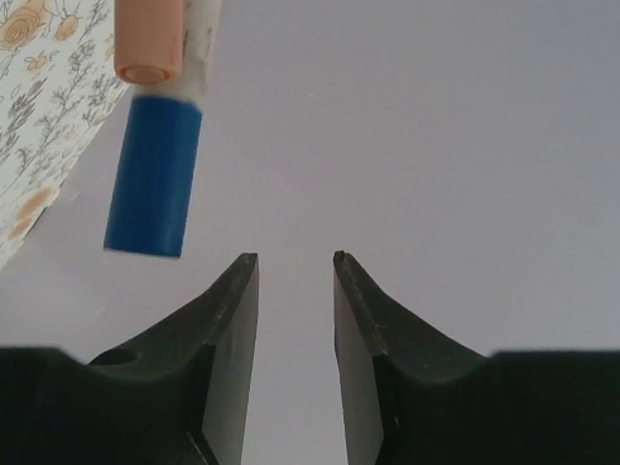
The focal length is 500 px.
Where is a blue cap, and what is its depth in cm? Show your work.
Pixel: (160, 145)
Edge pixels: (141, 253), (167, 99)
Size in pixels = √((167 - 141)² + (253 - 99)²) = 156 px
Physical size ≈ 3.0 cm
Depth = focal length × physical size / size in pixels = 500 × 3.0 / 156 = 9.6 cm
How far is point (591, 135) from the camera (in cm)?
42.4
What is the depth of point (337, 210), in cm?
48.8
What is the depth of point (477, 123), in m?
0.438
